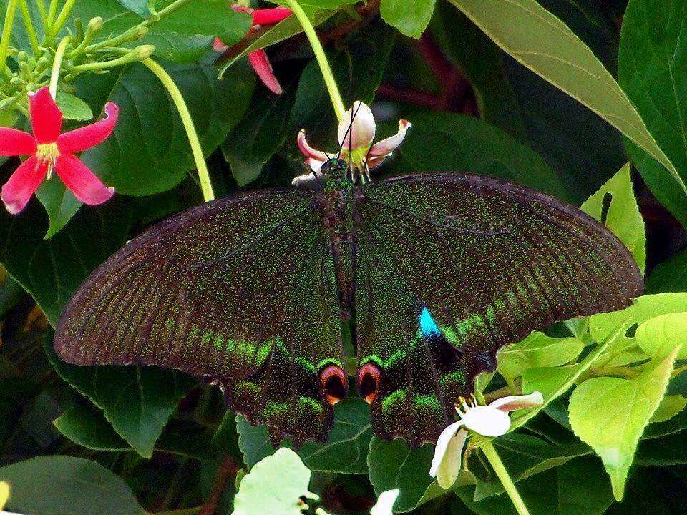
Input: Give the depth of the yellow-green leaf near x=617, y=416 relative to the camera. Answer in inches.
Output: around 9.9 inches
